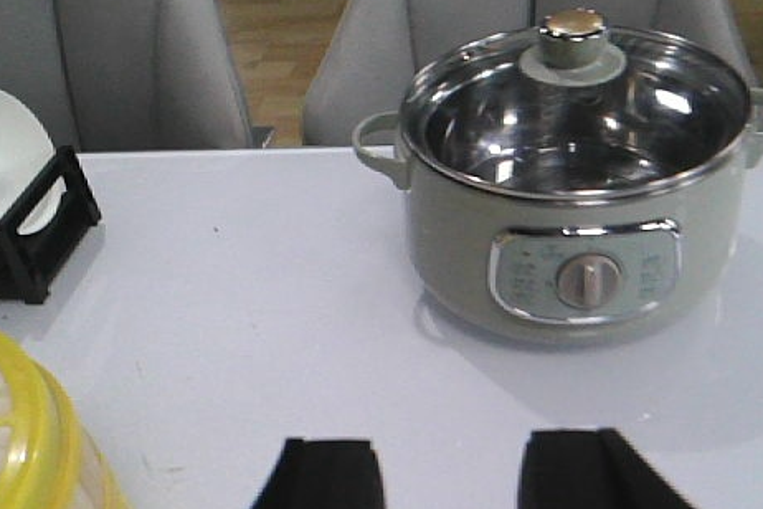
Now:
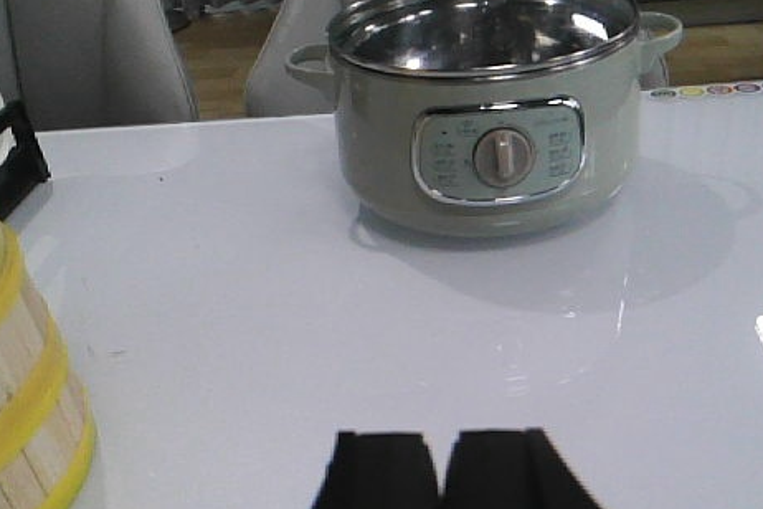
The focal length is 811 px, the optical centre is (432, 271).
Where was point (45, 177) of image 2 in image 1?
[96, 221]
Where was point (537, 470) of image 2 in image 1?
on the gripper
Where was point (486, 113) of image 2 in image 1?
[574, 238]
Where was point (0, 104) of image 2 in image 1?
[50, 150]
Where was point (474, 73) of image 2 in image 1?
[563, 197]
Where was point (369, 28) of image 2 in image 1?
[441, 94]
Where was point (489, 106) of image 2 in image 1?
[578, 231]
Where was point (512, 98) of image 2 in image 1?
[604, 222]
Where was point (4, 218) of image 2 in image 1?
[56, 270]
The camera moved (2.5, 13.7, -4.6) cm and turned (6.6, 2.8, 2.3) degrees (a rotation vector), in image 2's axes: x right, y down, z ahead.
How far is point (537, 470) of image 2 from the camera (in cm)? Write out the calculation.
Match in image 1: it moves with the camera, so can't triangulate
Depth by eye ~ 10.9 cm
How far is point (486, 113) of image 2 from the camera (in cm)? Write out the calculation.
Match in image 1: (574, 238)
Lens distortion: small
Without the rotation = (574, 238) rotated by (-6.6, -2.8, -2.3) degrees = (534, 327)
Disparity in y = 327 - 113 = 214 px
Pixels from centre = 327 - 271 = 56 px
Depth = (focal length * move down - pixels from centre * move ahead) / disparity = (811 * 13.7 - 56 * (-4.6)) / 214 = (11110.7 - (-257.6)) / 214 = 11368.3 / 214 = 53.1 cm
